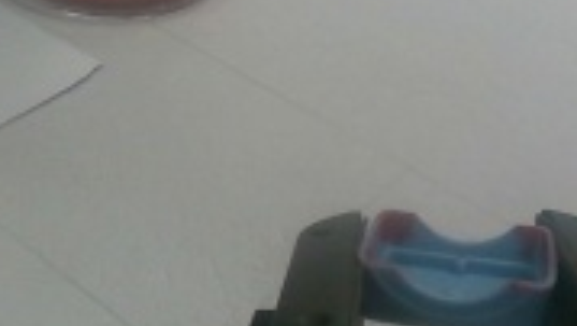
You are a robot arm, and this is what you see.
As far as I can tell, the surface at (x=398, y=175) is 20.8 cm from the camera.
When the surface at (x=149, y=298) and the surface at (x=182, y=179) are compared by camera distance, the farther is the surface at (x=182, y=179).
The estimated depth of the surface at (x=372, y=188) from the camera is 20.4 cm.
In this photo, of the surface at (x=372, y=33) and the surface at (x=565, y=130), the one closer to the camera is the surface at (x=565, y=130).
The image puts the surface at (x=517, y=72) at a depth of 25.3 cm.
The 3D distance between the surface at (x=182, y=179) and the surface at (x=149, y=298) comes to 4.2 cm.
